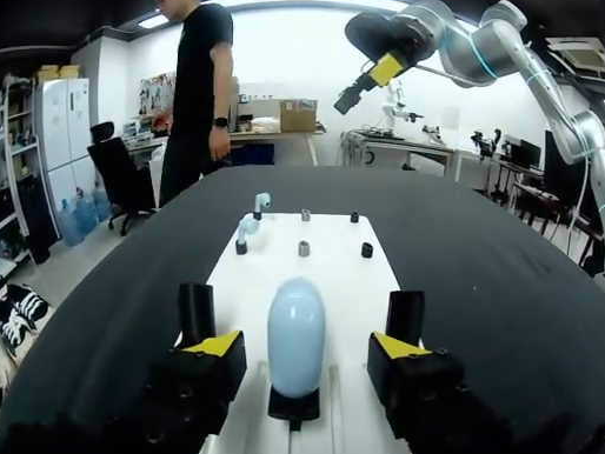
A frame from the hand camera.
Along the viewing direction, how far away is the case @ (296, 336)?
87 millimeters

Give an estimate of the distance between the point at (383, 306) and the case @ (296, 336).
104 millimeters

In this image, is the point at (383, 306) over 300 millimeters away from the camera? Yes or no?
No

